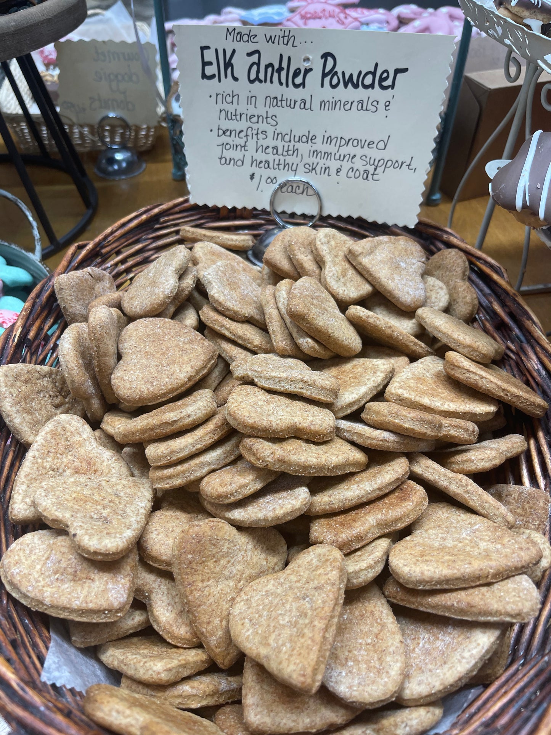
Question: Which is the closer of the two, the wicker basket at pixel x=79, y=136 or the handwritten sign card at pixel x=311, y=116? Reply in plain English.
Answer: Of the wicker basket at pixel x=79, y=136 and the handwritten sign card at pixel x=311, y=116, the lower depth value goes to the handwritten sign card.

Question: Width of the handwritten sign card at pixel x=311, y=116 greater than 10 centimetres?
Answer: Yes

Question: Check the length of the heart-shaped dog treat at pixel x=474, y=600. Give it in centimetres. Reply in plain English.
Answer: A ruler laid along the heart-shaped dog treat at pixel x=474, y=600 would read about 6.5 centimetres.

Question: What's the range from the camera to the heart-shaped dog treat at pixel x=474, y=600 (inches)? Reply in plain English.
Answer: The heart-shaped dog treat at pixel x=474, y=600 is at a depth of 11.2 inches.

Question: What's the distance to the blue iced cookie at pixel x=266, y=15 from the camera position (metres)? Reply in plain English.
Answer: In this image, the depth of the blue iced cookie at pixel x=266, y=15 is roughly 0.582 metres.

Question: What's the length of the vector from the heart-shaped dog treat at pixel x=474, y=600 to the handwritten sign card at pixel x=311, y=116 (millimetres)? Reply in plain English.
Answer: The distance from the heart-shaped dog treat at pixel x=474, y=600 to the handwritten sign card at pixel x=311, y=116 is 279 millimetres.

